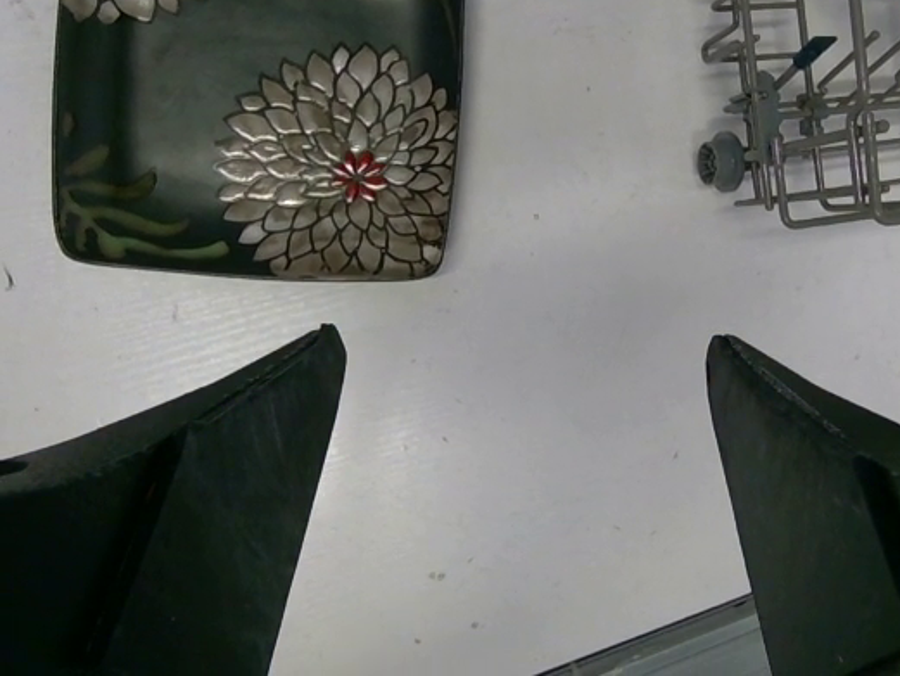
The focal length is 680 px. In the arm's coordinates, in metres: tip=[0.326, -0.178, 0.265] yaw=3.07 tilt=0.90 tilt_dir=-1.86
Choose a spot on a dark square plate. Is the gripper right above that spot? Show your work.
Dark square plate: pixel (259, 71)
Where the gripper would land: (429, 288)
Offset right in the image: about -0.092 m
Offset up in the image: about 0.116 m
Image right, in the arm's axes = (cos(yaw), sin(yaw)) = (cos(3.07), sin(3.07)) = (-0.997, 0.072)
Image up, in the arm's axes = (-sin(yaw), cos(yaw)) = (-0.072, -0.997)
Move = offset right * image right + offset up * image up = -0.092 * (-0.997, 0.072) + 0.116 * (-0.072, -0.997) = (0.083, -0.122) m
Target = tip + move = (0.326, -0.178) + (0.083, -0.122) = (0.409, -0.300) m
Length of the move = sqrt(0.083^2 + (-0.122)^2) = 0.148 m
Lined up (within 0.02 m)? 0.148 >= 0.02, so no
